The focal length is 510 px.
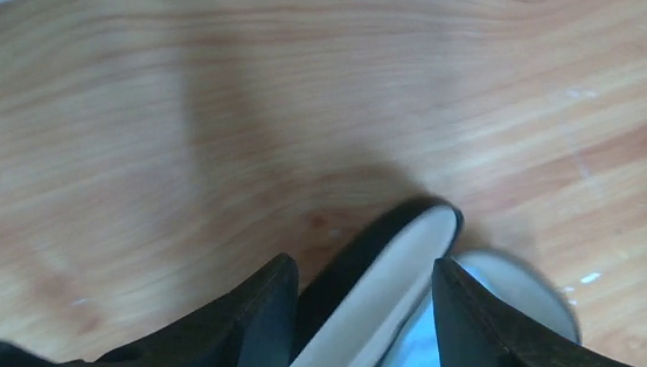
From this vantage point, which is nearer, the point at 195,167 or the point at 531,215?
the point at 195,167

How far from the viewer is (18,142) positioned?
0.164 metres

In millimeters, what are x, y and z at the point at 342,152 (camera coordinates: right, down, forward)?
(7, -11, 180)

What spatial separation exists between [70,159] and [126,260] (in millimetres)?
38

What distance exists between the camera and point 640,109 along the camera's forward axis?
191 mm

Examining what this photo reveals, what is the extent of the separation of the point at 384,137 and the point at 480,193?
4.6 centimetres

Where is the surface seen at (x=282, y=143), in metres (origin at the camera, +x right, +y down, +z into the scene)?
(-0.014, -0.014, 0.176)

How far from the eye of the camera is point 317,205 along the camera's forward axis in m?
0.184

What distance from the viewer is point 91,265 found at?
0.588 ft

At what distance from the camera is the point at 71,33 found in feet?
0.516

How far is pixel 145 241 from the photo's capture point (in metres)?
0.179

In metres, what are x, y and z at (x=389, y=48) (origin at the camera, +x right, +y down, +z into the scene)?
(0.023, -0.046, 0.171)

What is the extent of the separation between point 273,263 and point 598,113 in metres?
0.141

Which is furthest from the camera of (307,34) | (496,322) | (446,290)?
(307,34)

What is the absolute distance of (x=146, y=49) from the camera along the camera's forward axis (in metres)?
0.162

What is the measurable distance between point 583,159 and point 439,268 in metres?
0.100

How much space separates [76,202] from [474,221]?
0.143 m

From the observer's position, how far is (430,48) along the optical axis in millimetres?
173

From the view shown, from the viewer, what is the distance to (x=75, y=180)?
0.559 ft

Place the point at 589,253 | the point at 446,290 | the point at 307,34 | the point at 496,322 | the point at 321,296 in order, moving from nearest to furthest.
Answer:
the point at 496,322
the point at 446,290
the point at 307,34
the point at 321,296
the point at 589,253

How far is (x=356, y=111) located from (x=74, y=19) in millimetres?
91

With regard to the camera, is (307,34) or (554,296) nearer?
(307,34)

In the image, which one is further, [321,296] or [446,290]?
[321,296]
